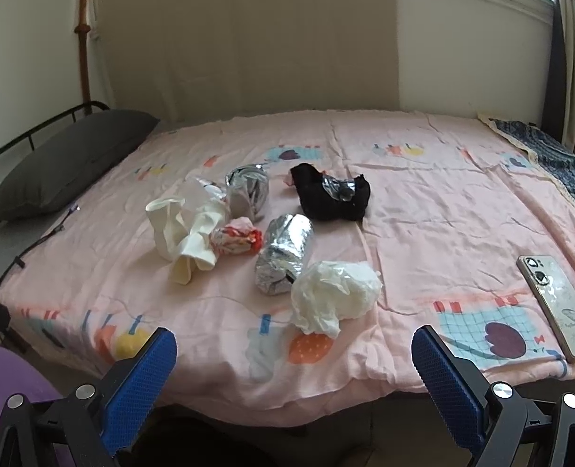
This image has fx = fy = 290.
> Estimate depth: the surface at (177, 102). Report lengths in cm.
104.3
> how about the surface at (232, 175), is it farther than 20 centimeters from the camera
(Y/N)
Y
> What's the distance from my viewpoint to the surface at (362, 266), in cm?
25.0
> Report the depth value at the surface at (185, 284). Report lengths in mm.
318
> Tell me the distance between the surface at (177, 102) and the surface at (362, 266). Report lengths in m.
1.103
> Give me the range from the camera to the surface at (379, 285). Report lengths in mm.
239
